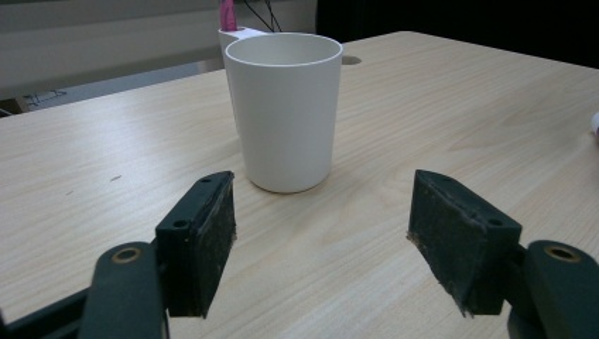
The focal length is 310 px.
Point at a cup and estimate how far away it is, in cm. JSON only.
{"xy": [300, 102], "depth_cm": 18.2}
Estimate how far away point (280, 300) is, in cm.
16.0
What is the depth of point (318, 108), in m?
0.19
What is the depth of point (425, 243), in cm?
9.2
